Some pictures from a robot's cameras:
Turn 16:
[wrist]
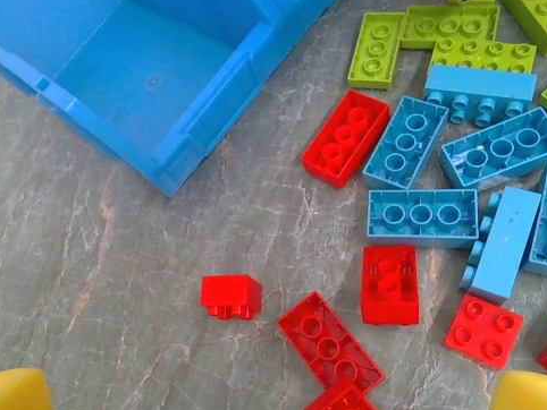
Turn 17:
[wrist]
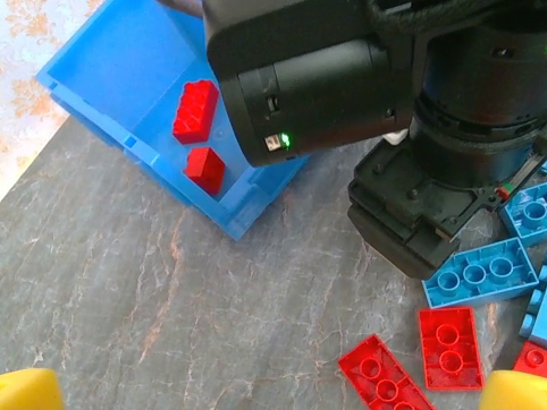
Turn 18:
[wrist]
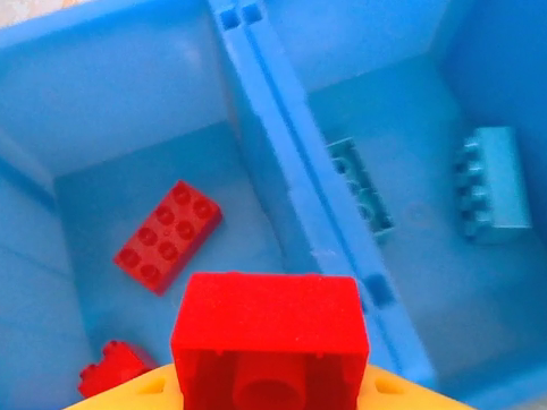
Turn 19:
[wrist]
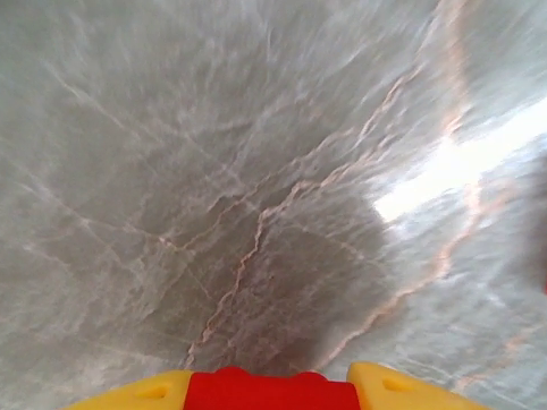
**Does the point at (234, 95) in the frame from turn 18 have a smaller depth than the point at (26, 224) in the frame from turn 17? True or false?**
True.

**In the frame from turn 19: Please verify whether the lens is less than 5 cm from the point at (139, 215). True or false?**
False.

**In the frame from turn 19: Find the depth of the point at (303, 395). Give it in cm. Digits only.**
7.3

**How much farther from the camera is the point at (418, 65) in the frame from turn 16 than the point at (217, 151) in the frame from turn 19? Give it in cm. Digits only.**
25.0

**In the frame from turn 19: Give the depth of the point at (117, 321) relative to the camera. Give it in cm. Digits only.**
10.3

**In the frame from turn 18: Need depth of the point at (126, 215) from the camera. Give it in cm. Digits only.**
28.7

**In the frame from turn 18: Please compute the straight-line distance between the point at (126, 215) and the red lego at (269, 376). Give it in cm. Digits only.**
24.3

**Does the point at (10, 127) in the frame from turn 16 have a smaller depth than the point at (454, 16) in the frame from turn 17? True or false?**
False.

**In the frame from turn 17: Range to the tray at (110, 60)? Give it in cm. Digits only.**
44.8

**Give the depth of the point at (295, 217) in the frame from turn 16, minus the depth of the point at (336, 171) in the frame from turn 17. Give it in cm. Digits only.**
-6.0

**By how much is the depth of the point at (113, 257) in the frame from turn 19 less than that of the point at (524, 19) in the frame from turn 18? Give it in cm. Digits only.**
13.8

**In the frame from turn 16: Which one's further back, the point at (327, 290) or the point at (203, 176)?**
point at (203, 176)

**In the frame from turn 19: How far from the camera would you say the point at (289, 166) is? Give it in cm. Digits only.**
9.3

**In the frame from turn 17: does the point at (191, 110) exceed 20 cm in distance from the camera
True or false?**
True.

